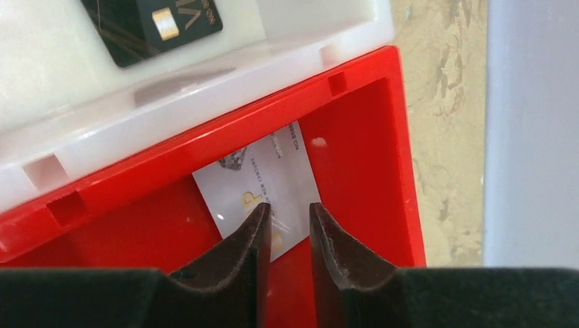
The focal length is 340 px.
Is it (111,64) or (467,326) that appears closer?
(467,326)

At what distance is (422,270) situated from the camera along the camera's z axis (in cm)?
3.4

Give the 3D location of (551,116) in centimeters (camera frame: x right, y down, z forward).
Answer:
(24.3, -4.4, 31.3)

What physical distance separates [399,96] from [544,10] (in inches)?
9.97

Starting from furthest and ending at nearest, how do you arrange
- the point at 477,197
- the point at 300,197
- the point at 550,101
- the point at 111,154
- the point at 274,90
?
the point at 477,197 → the point at 550,101 → the point at 300,197 → the point at 274,90 → the point at 111,154

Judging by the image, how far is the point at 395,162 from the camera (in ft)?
0.498

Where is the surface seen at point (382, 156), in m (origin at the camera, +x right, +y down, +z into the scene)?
(0.042, -0.003, 0.156)

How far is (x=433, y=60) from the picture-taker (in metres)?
0.272

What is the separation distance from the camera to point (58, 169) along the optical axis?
80mm

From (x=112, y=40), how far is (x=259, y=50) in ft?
0.203

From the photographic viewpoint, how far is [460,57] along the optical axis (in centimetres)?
29.2

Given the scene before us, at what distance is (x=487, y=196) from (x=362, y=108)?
29.4cm

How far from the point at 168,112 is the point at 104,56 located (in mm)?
77

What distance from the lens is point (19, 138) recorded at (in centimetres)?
11.3

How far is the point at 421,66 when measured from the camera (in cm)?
26.6

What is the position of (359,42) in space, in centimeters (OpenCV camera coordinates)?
(2.6, -4.4, 12.6)

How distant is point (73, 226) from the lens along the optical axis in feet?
0.271

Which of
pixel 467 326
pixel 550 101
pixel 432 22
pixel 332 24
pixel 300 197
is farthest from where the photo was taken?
pixel 550 101

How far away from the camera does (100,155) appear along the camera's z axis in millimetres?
85

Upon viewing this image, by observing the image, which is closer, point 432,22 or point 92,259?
point 92,259

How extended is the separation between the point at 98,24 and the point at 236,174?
0.091 meters

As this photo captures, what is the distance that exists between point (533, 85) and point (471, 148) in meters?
0.079

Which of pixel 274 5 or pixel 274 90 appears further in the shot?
pixel 274 5
